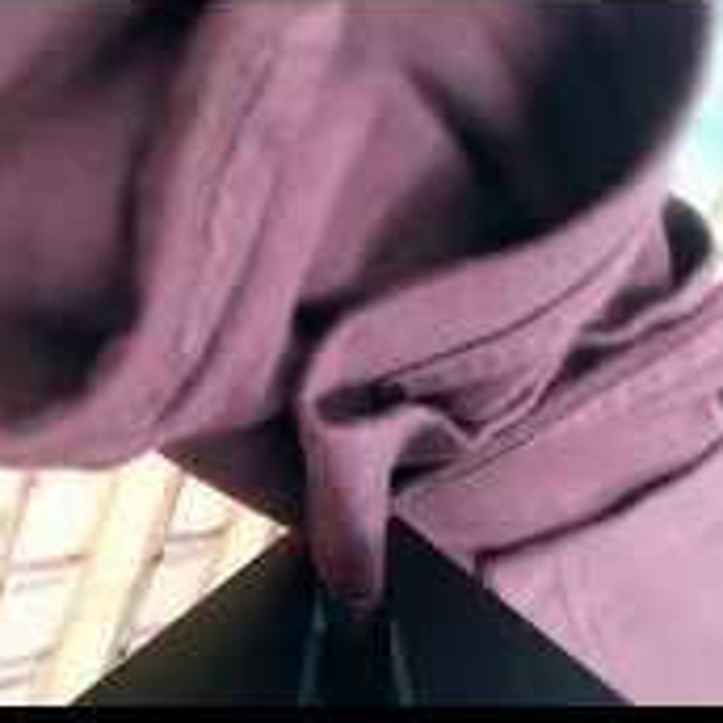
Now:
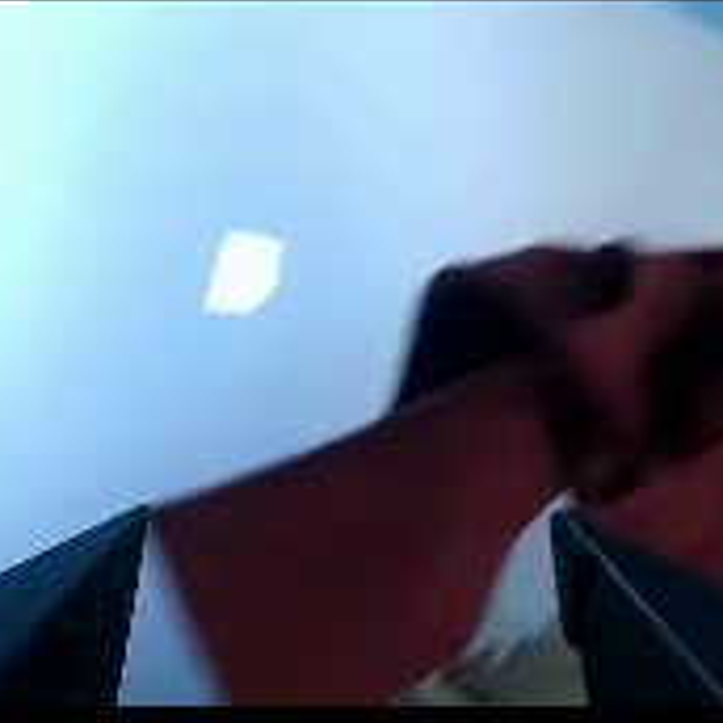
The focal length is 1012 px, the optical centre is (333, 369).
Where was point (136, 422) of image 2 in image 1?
out of view
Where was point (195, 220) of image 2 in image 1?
out of view
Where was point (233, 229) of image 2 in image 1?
out of view
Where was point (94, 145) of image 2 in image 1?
out of view
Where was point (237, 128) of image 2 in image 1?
out of view
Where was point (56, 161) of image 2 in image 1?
out of view
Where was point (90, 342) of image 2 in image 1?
out of view
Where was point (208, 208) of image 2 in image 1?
out of view
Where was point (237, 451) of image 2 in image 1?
out of view
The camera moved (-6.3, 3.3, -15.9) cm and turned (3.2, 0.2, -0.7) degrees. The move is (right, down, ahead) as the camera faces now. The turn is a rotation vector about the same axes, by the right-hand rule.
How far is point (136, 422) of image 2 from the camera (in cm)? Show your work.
In image 1: out of view, so can't triangulate
Estimated depth: about 26.0 cm
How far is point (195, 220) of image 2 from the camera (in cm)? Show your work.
In image 1: out of view, so can't triangulate
Estimated depth: about 25.0 cm
